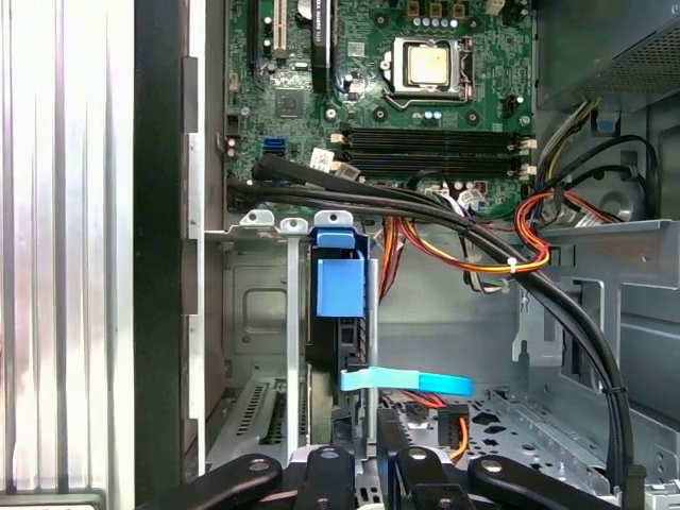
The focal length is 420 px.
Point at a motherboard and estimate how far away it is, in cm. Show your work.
Location: (397, 89)
Opposite edges: (225, 100), (531, 107)
Span in the image = √((531 − 225)² + (107 − 100)²) = 306 px
Actual span ≈ 24.6 cm
Distance = focal length × actual span / span in the image = 420 × 24.6 / 306 = 33.8 cm
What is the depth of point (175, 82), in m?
0.169
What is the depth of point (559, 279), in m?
0.303
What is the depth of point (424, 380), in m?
0.186
